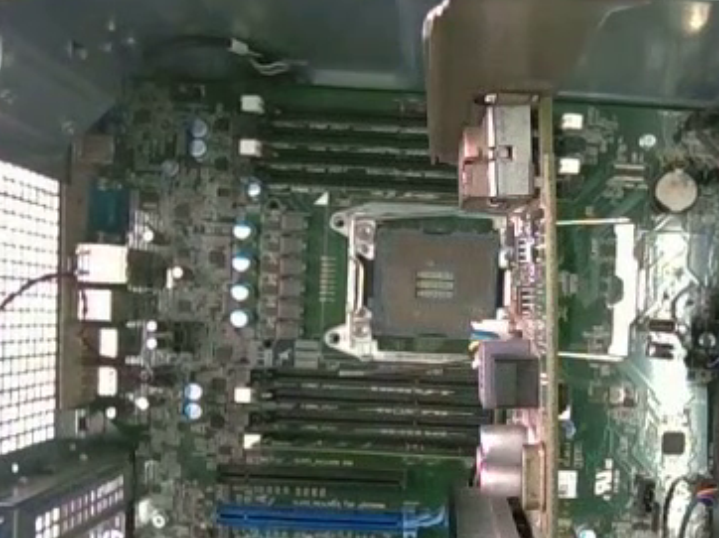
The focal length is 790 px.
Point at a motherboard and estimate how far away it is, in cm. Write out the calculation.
Position in the image: (292, 336)
Edges: (94, 394), (704, 394)
Size in the image = 704 - 94 = 610 px
True size ≈ 29.1 cm
Distance from the camera = focal length · true size / size in the image = 790 · 29.1 / 610 = 37.7 cm
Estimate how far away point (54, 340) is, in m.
0.34
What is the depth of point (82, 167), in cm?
34.9
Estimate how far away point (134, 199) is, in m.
0.37
